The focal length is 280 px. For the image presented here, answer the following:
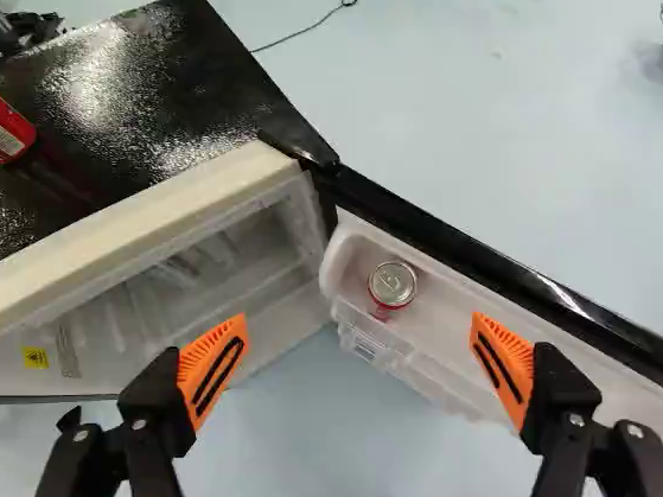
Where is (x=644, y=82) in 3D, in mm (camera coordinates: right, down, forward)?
(1779, -954, 1426)

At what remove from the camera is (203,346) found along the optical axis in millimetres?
145

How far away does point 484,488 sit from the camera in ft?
2.516

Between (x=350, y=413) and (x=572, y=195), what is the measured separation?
4.255 ft

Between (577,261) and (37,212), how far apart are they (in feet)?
4.823

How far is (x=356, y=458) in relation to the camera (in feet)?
2.707

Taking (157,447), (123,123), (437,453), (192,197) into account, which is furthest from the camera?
(437,453)

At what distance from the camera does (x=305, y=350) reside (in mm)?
964

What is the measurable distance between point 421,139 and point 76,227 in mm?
1365

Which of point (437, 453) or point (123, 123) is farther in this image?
point (437, 453)

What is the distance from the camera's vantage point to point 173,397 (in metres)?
0.117

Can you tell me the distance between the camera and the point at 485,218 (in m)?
1.147

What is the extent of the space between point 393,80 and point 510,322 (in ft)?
5.376

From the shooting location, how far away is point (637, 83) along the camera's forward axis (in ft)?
4.679

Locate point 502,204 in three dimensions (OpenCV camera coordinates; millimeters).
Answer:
(739, -190, 1170)

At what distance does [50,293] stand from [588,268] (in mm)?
1475

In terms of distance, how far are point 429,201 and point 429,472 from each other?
975 millimetres

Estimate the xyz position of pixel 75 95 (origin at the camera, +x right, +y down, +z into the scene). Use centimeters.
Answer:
(-30.6, -18.3, 36.6)

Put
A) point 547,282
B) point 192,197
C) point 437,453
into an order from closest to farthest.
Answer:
point 547,282, point 192,197, point 437,453

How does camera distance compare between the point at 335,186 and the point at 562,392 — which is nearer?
the point at 562,392

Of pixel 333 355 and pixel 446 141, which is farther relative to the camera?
pixel 446 141

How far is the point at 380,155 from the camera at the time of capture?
1323 millimetres

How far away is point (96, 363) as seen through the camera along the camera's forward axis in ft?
1.530
